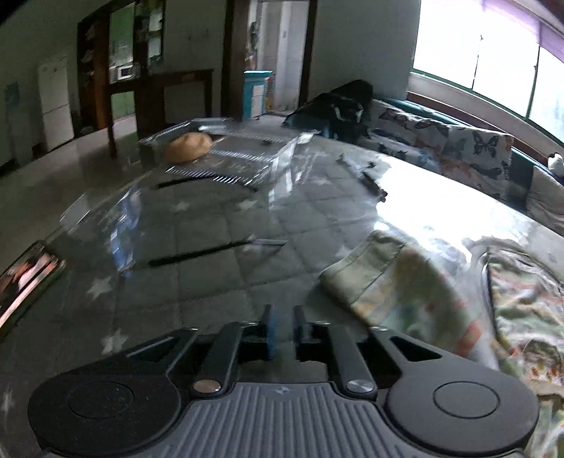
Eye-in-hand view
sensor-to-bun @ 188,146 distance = 0.371 meters
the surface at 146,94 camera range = 2.264 meters
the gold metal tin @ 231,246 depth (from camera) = no gold metal tin in view
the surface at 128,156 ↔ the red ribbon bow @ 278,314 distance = not in frame
